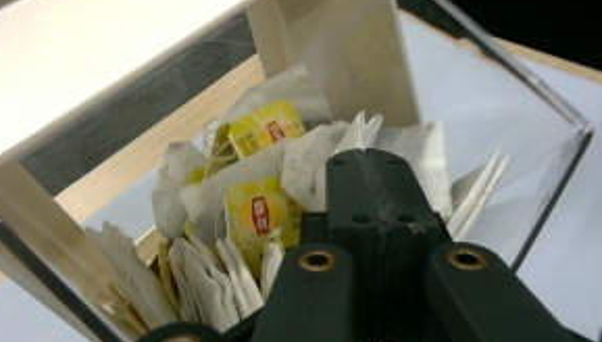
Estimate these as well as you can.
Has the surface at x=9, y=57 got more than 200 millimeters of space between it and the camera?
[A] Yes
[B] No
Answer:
[B] No
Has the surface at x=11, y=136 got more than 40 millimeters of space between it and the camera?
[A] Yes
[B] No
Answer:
[A] Yes
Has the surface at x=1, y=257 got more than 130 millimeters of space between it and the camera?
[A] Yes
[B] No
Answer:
[B] No
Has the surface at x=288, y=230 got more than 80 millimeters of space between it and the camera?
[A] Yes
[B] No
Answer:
[A] Yes
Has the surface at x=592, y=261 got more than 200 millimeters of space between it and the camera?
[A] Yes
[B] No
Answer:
[A] Yes
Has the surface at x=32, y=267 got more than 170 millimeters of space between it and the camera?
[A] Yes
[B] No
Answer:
[B] No
